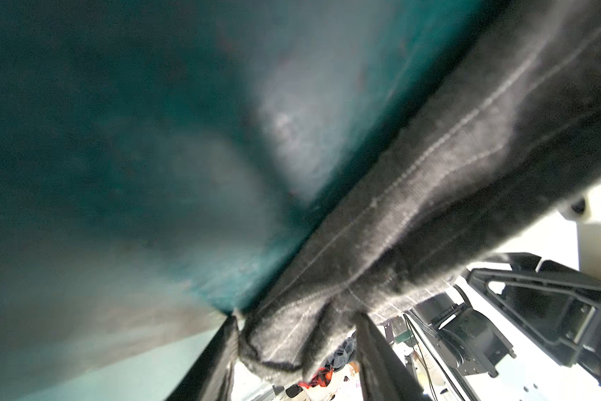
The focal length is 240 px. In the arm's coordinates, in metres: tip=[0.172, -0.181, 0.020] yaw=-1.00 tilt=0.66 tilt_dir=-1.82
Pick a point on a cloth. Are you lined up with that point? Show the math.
Cloth: at (526, 122)
Going straight down, the gripper lands at: (295, 335)
Offset right in the picture ≈ 0.054 m
Offset up in the picture ≈ 0.076 m
Picture right, in the arm's axes = (cos(yaw), sin(yaw)) = (cos(-1.00), sin(-1.00)) = (0.540, -0.841)
Picture up, in the arm's axes = (-sin(yaw), cos(yaw)) = (0.841, 0.540)
Move = offset right × picture right + offset up × picture up = 0.054 × (0.540, -0.841) + 0.076 × (0.841, 0.540) = (0.093, -0.004) m
Goal = tip + move = (0.172, -0.181) + (0.093, -0.004) = (0.265, -0.185) m
Length of the move = √(0.093² + (-0.004)²) = 0.093 m
Lined up (within 0.02 m)? 0.093 ≥ 0.02, so no
